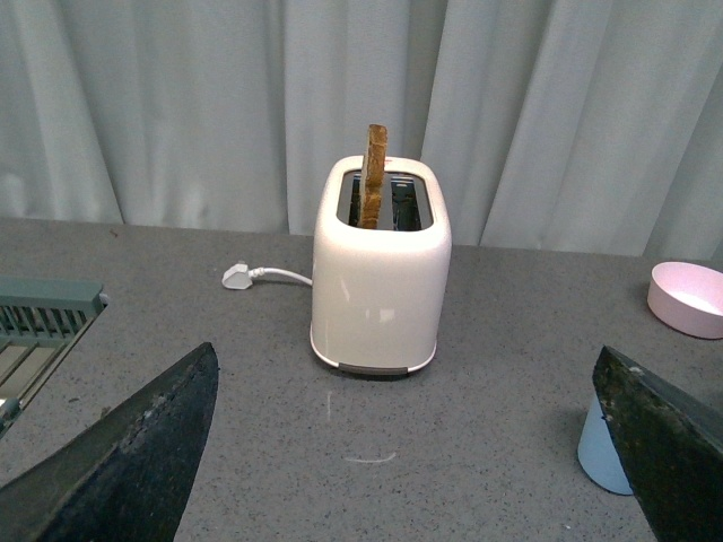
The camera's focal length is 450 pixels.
In terms of distance to the camera, between the point at (531, 208) and the point at (51, 285) the larger belongs to the point at (531, 208).
Out of the point at (442, 42) and the point at (25, 154), the one further from the camera is the point at (25, 154).
The distance between the lens and the point at (694, 317) is 55 cm.
Taking depth into account, the point at (625, 149) and the point at (531, 208) are 15 cm apart.
